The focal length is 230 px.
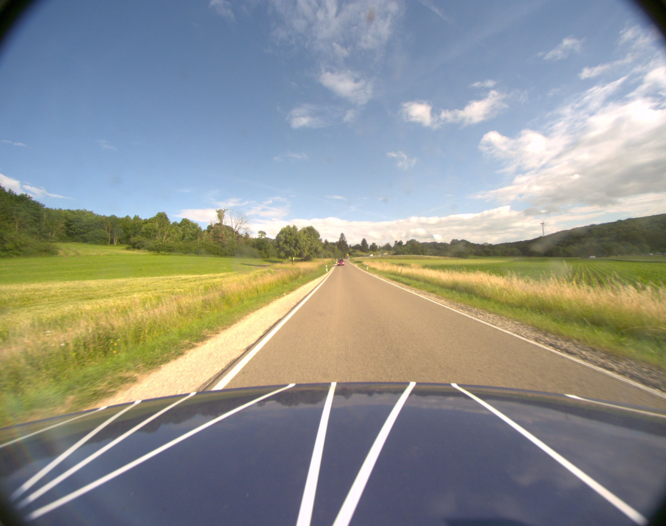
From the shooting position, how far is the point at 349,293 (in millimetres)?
12553

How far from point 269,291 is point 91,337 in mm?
9418

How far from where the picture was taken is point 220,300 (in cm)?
1107

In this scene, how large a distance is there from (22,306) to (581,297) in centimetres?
2497

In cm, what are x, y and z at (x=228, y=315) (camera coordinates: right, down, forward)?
(-374, 177, 823)

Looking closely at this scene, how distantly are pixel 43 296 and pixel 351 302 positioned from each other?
20660 mm

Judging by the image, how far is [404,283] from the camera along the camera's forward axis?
1619 cm

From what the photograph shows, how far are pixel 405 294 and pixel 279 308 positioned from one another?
619cm

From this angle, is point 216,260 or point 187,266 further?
point 216,260

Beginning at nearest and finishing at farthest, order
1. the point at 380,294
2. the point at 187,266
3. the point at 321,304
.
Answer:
1. the point at 321,304
2. the point at 380,294
3. the point at 187,266

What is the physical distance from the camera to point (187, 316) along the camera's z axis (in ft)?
29.5

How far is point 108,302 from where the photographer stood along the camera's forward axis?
11.9 meters

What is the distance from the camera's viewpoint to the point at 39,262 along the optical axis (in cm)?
4319

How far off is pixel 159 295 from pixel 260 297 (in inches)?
250

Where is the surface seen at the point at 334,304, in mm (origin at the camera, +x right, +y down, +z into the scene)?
(30, 1564, 9440)

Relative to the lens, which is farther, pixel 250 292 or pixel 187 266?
pixel 187 266

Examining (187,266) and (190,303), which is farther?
(187,266)

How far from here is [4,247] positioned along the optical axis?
47.7 metres

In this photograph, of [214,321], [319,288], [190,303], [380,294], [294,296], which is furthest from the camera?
[319,288]

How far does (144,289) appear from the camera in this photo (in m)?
17.6

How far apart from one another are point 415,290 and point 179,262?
53249 mm

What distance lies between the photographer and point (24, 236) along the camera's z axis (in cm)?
4951

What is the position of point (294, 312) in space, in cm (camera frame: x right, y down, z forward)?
(-140, 162, 810)
